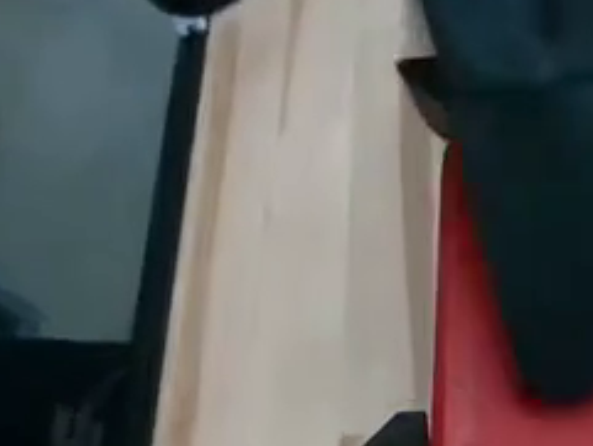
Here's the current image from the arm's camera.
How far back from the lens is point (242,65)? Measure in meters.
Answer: 0.493 m.
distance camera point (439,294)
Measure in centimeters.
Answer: 10.1 cm.
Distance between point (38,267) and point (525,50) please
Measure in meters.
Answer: 1.978 m.
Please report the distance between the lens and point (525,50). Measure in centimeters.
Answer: 8.8 cm.
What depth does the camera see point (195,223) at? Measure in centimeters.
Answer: 44.7 cm.
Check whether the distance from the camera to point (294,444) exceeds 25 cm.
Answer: Yes.
